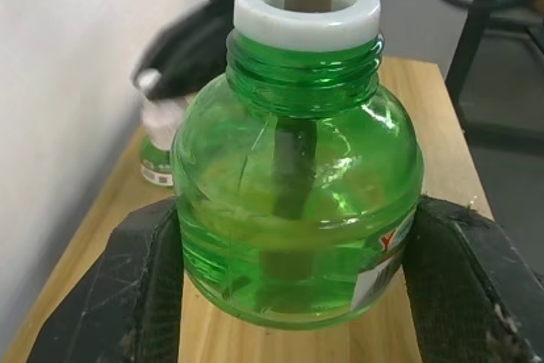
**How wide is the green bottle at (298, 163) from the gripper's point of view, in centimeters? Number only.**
4.1

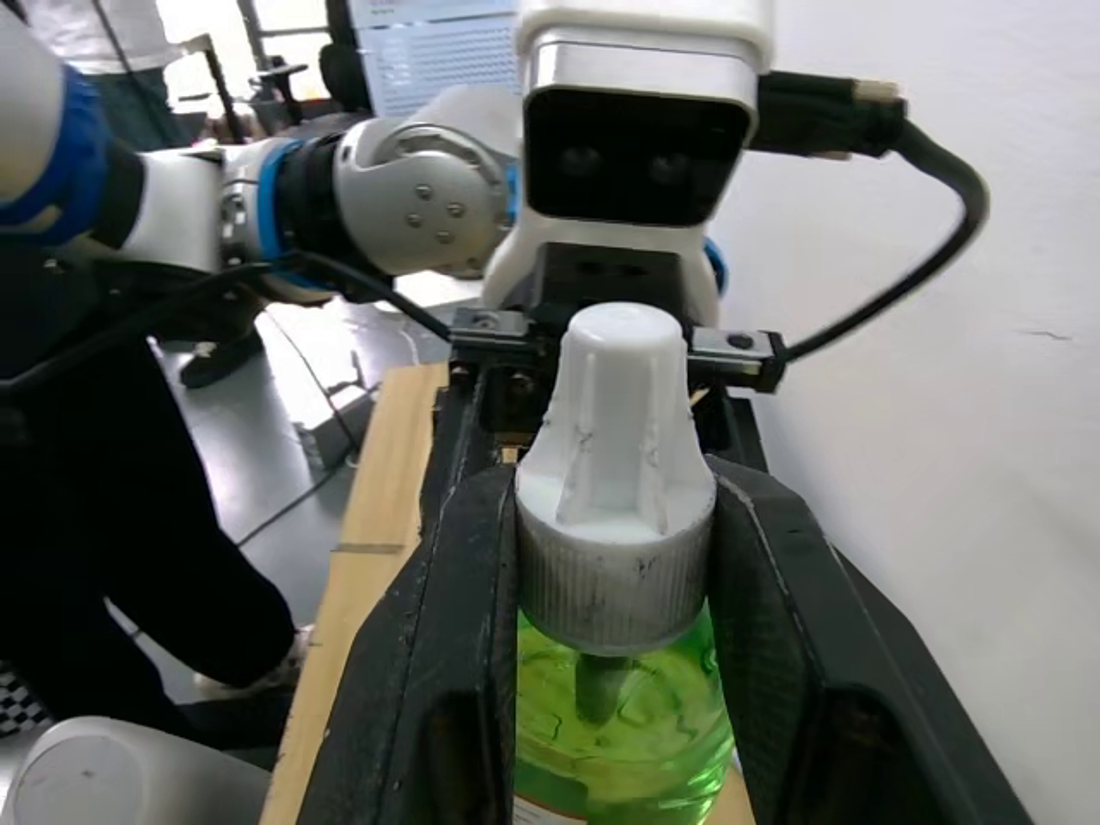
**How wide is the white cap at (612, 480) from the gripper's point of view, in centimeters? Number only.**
2.5

